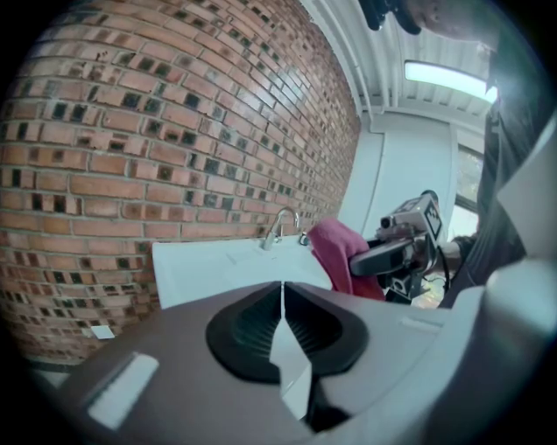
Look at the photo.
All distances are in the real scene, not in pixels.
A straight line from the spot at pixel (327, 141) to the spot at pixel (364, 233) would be 124.8cm long.
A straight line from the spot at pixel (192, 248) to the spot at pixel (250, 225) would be 29.3cm long.
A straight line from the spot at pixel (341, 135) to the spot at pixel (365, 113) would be 119.2cm long.
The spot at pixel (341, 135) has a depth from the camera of 112.0cm.
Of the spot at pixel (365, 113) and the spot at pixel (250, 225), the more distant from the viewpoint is the spot at pixel (365, 113).
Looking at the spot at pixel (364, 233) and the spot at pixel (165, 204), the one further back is the spot at pixel (364, 233).
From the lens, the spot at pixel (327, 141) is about 93.4cm away.
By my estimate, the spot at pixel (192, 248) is 43.4cm from the camera.
